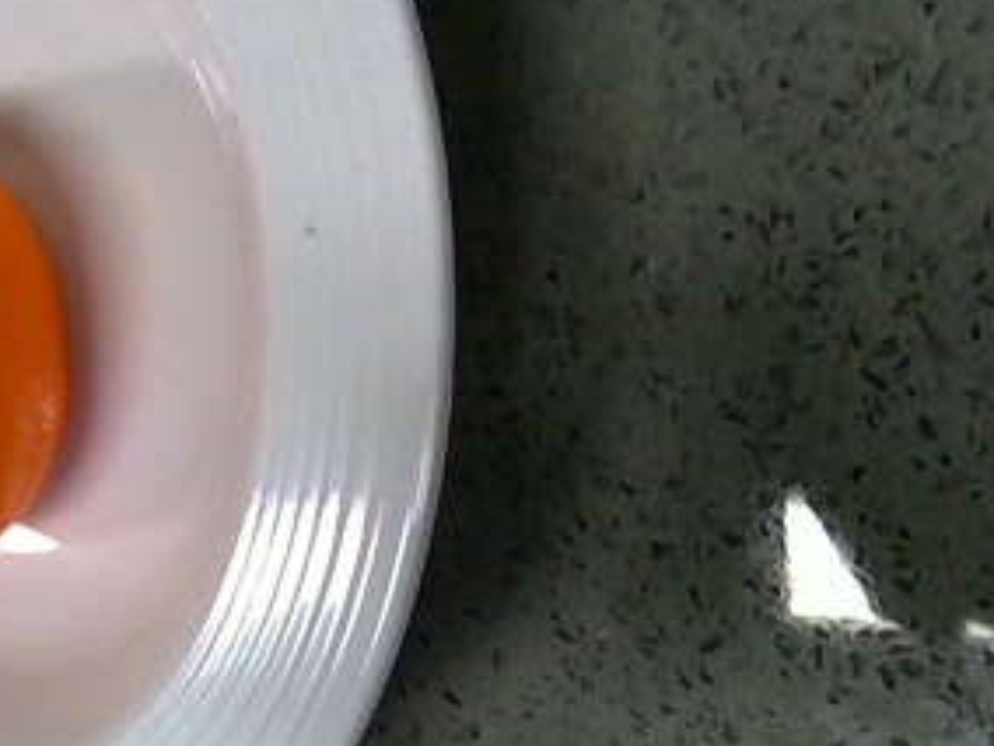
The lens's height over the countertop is 17 cm.
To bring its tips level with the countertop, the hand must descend 8 cm.
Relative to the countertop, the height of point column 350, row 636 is 3 cm.
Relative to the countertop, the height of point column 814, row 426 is 0 cm.
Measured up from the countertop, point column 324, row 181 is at 3 cm.
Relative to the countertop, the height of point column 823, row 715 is 0 cm.
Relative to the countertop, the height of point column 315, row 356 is 3 cm.
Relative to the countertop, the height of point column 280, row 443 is 3 cm.
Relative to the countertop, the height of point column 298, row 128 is 3 cm.
